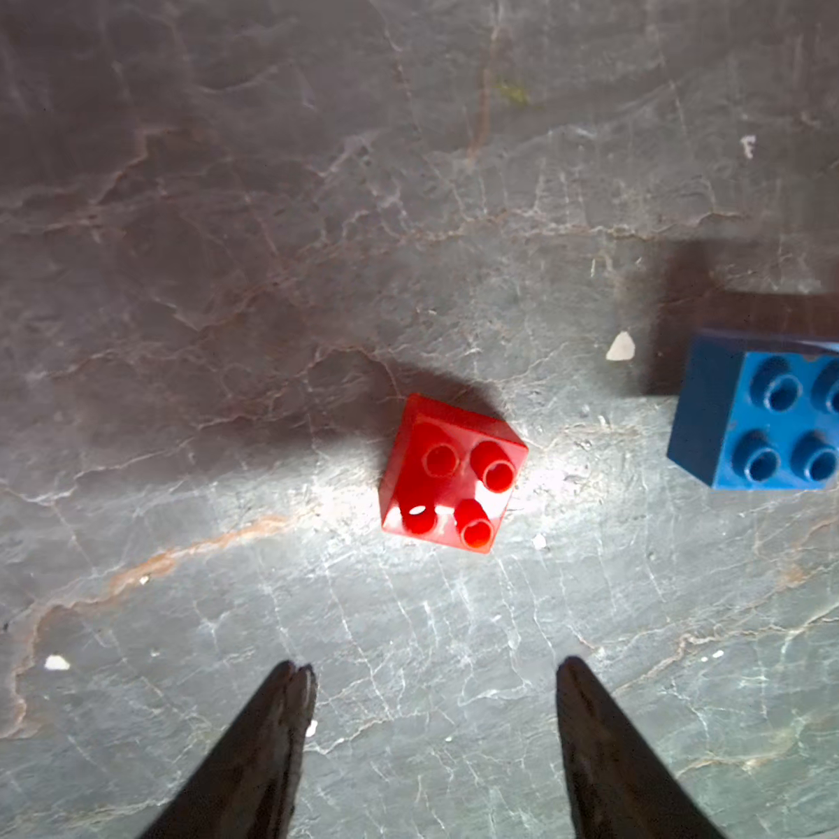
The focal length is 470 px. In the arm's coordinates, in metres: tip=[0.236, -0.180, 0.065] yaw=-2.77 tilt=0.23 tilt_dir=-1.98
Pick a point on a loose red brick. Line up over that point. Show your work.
Loose red brick: pixel (449, 476)
Going straight down, the gripper lands at: (401, 535)
Gap right in the image ≈ 0.011 m
Gap up in the image ≈ 0.027 m
Image right, in the arm's axes = (cos(yaw), sin(yaw)) = (cos(-2.77), sin(-2.77)) = (-0.932, -0.363)
Image up, in the arm's axes = (-sin(yaw), cos(yaw)) = (0.363, -0.932)
Move = gap right × image right + gap up × image up = 0.011 × (-0.932, -0.363) + 0.027 × (0.363, -0.932) = (0.000, -0.029) m
Target = tip + move = (0.236, -0.180) + (0.000, -0.029) = (0.236, -0.209) m
Distance to move = √(0.000² + (-0.029)²) = 0.029 m
Lined up already (within 0.02 m)? 0.029 ≥ 0.02, so no
